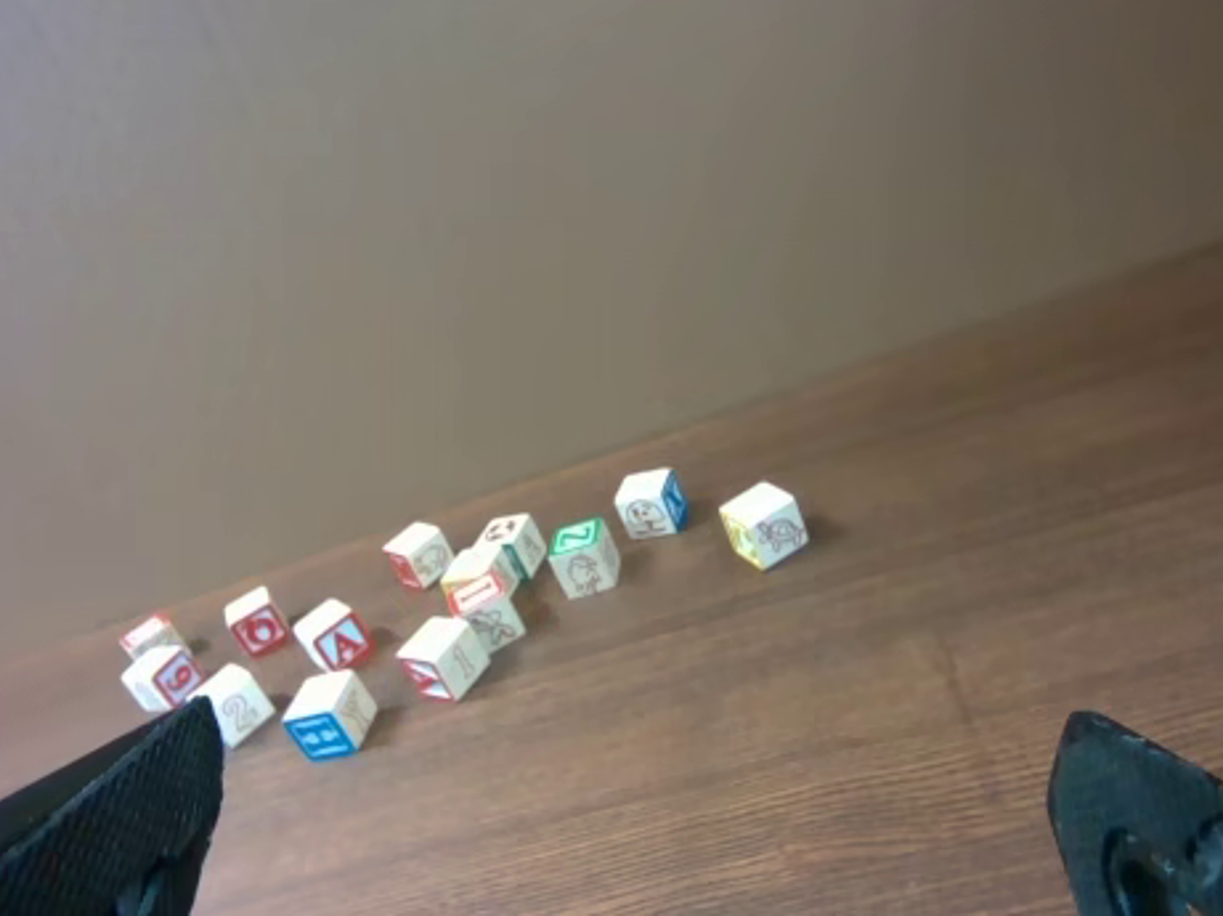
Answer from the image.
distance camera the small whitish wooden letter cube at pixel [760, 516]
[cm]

44.4 centimetres

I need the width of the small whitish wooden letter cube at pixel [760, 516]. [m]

0.039 metres

